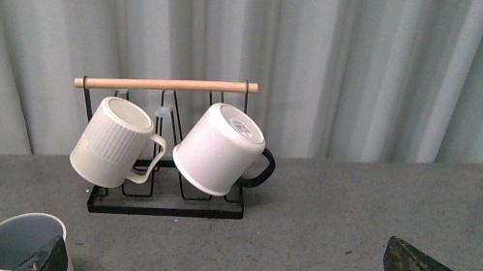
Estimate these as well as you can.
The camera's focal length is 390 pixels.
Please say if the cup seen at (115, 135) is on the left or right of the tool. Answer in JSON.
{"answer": "left"}
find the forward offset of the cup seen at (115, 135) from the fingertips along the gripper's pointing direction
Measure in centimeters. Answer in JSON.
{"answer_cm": 34.9}
